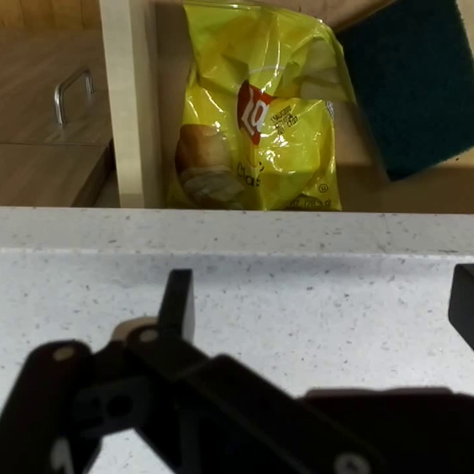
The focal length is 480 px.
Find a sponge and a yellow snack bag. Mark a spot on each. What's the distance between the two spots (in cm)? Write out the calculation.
Sponge: at (404, 45), depth ≈ 28.0 cm
Yellow snack bag: at (255, 163), depth ≈ 28.4 cm
Difference across the image ≈ 11.0 cm
Depth difference = 28.4 - 28.0 = 0.4 cm
Total distance = √(difference across the image² + depth difference²) = √(11.0² + 0.4²) = 11.0 cm
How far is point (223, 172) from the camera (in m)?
0.304
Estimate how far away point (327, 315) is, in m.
0.213
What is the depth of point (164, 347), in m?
0.106
